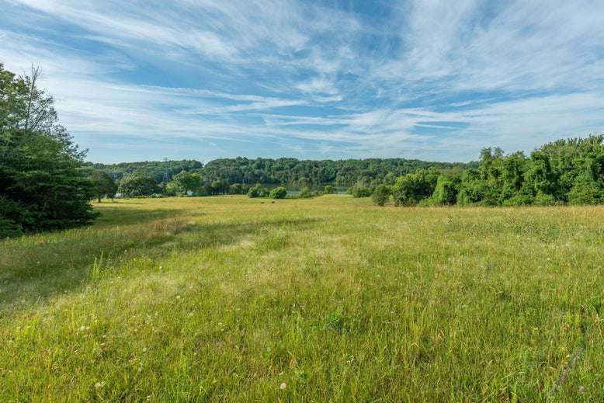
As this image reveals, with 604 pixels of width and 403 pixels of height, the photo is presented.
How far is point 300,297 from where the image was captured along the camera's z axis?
16.5 ft

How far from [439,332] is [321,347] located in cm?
175

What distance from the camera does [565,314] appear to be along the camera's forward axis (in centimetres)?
405

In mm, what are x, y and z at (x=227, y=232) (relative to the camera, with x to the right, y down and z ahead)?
(-4059, 1638, 13241)

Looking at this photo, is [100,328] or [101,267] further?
[101,267]

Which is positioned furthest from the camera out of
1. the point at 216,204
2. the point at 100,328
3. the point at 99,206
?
the point at 216,204

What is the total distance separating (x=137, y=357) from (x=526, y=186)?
36.5 meters

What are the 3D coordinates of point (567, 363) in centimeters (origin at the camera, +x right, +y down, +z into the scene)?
(302, 183, 294)

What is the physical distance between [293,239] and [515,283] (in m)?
7.45

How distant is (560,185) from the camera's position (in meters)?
25.9

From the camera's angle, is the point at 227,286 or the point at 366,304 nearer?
the point at 366,304

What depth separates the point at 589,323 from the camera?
385cm

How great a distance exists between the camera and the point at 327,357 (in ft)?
10.8

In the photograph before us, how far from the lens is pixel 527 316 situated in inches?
163

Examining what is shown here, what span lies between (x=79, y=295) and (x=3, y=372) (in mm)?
2543

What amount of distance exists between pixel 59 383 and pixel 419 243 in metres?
9.56

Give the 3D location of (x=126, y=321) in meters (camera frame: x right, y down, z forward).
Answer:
(-2.98, 2.01, 4.20)

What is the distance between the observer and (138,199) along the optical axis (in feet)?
210

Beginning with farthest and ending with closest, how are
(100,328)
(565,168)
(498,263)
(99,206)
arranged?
(99,206) → (565,168) → (498,263) → (100,328)

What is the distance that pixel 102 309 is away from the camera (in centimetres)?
459

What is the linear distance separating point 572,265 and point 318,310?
6.57 metres

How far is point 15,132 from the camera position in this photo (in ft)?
53.9

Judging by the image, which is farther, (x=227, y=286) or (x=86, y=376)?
(x=227, y=286)
